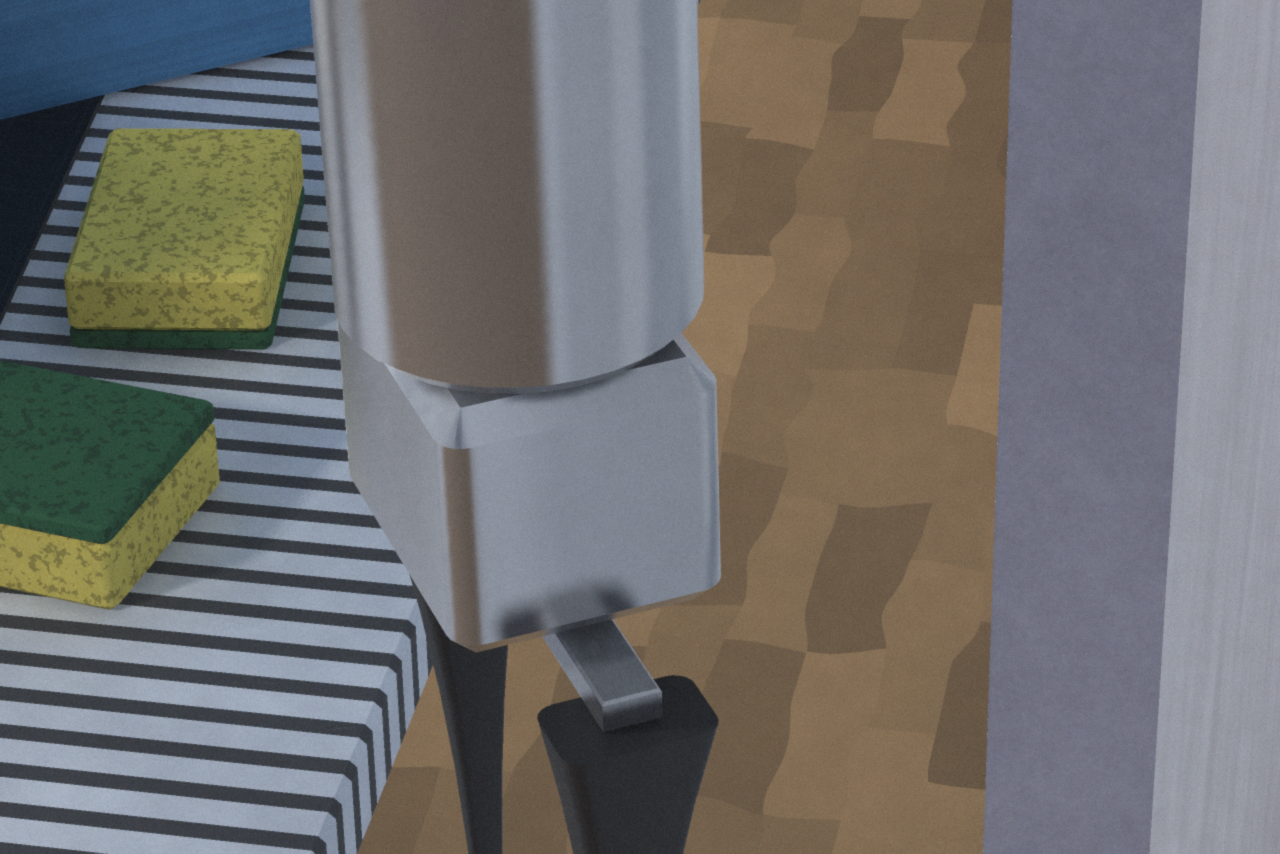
> Compared to 0.1 feet, is the sponge at column 186, row 239 wider? True or false?
true
> In this picture, how far from the camera is the sponge at column 186, row 239? No need to be exact.
The sponge at column 186, row 239 sits 4 feet from the camera.
